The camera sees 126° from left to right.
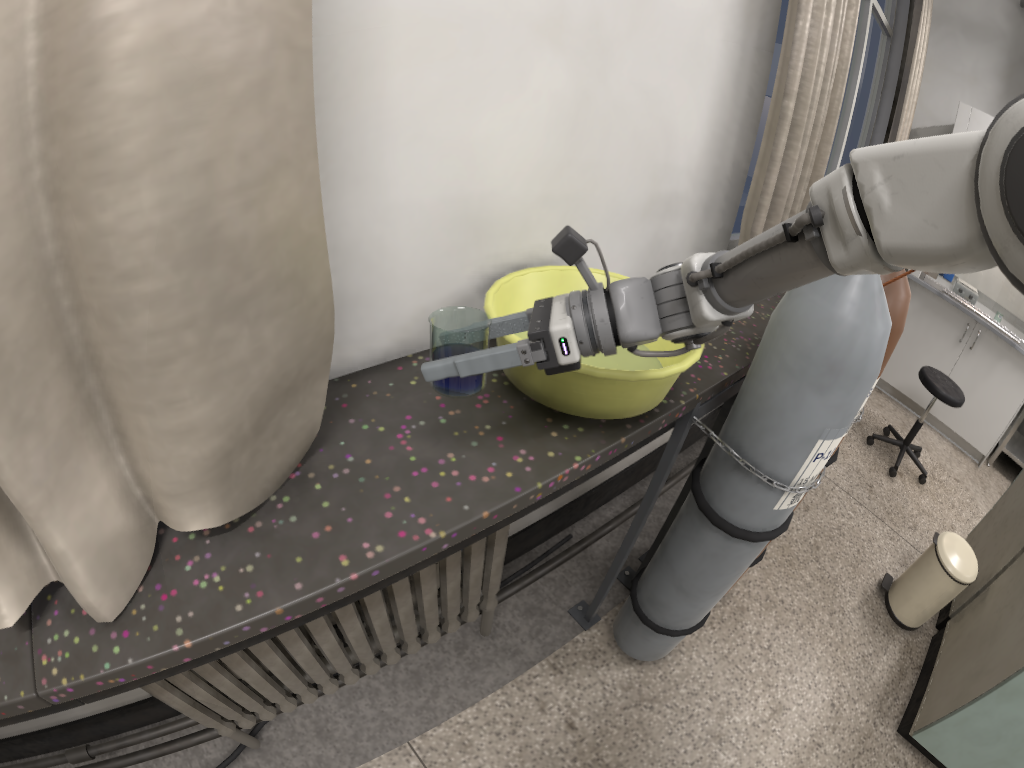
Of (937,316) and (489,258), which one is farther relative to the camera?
(937,316)

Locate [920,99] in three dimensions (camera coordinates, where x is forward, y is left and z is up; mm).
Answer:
(2085, -3113, 2168)

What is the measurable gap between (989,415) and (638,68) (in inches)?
129.12

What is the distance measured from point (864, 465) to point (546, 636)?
1.98 m

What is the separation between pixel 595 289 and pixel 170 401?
0.41 meters

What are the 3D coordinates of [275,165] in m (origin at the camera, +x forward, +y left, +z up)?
(0.344, 0.209, 0.193)

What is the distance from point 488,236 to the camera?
2.426 ft

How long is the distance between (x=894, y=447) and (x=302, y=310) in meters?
3.10

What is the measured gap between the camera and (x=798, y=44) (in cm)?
75.8

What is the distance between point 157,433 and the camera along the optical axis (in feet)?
1.17

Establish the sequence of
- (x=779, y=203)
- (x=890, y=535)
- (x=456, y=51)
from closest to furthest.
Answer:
(x=456, y=51) → (x=779, y=203) → (x=890, y=535)

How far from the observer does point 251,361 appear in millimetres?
404

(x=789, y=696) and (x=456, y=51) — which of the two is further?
(x=789, y=696)

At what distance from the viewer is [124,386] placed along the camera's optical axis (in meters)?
0.33

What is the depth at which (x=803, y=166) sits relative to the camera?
1060 mm

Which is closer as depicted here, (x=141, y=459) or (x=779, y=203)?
(x=141, y=459)

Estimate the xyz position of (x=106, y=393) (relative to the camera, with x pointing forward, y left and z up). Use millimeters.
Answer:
(343, 407, -10)

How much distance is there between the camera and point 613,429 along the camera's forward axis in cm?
67.2

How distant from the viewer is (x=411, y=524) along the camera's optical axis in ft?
1.65

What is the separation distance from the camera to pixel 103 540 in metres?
0.33

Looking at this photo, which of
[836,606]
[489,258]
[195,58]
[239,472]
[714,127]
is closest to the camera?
[195,58]

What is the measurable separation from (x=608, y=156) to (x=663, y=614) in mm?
1056

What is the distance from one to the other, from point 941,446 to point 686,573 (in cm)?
283.2
